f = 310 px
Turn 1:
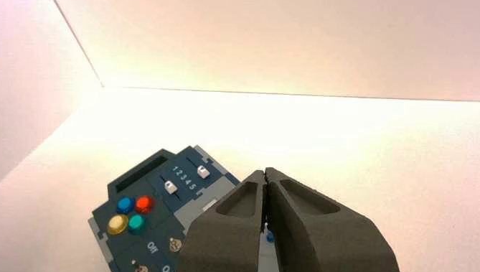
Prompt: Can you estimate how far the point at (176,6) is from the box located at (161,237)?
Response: 514mm.

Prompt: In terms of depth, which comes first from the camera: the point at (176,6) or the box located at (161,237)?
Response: The box located at (161,237).

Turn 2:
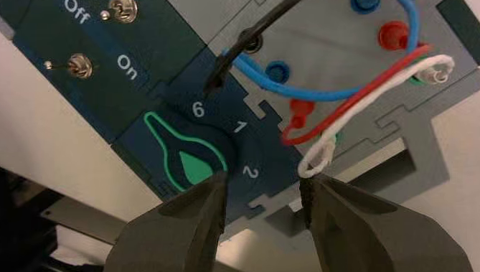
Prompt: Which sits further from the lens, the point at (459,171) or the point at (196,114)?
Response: The point at (459,171).

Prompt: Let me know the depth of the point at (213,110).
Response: 190mm.

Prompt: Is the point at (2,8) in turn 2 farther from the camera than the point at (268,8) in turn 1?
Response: No.

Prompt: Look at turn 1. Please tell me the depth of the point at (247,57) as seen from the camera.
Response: 726mm.

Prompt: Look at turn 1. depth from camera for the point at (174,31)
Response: 747mm.

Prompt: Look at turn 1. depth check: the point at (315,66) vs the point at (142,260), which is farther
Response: The point at (315,66).

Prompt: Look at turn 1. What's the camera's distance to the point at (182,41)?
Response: 762mm.

